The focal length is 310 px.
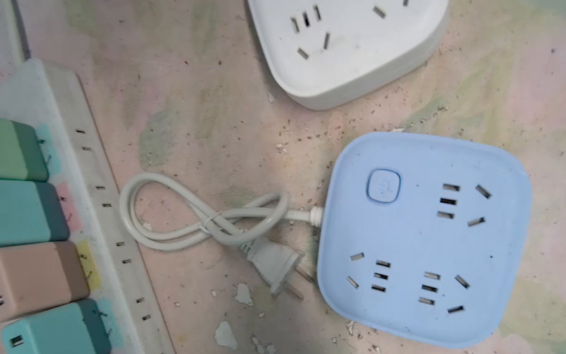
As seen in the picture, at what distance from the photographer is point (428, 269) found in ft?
0.48

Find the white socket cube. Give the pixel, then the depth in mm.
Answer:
(346,12), 170 mm

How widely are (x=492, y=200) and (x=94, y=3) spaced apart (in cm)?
31.2

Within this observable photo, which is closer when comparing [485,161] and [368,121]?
[485,161]

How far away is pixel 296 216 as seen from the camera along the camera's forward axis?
18.9cm

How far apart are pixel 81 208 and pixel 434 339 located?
0.821ft

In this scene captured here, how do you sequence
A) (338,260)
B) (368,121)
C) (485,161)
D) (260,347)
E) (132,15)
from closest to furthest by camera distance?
1. (485,161)
2. (338,260)
3. (368,121)
4. (260,347)
5. (132,15)

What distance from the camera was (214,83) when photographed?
0.787 ft

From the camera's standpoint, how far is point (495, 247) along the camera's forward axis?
0.440 feet

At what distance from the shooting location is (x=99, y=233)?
0.788 ft

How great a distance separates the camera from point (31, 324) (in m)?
0.20

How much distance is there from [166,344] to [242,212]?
0.12 metres

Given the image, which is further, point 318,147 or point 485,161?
point 318,147

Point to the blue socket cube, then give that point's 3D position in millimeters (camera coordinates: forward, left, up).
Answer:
(424, 240), at (148, -72, -30)

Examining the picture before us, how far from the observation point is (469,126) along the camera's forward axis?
0.17 metres

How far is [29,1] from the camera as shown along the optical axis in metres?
0.32

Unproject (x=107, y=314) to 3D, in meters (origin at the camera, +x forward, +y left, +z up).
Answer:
(0.234, 0.127, -0.095)

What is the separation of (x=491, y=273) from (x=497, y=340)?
0.06 metres

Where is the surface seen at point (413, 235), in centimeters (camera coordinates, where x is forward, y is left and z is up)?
(15.0, -6.7, -2.9)
